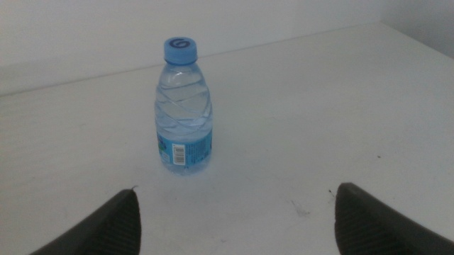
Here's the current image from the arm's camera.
Projected onto the approach axis, the distance from the fingertips to the bottle at pixel [183, 112] comes to 8.6 inches.
The left-right offset of the bottle at pixel [183, 112] with respect to the end effector is 1.9 inches left.
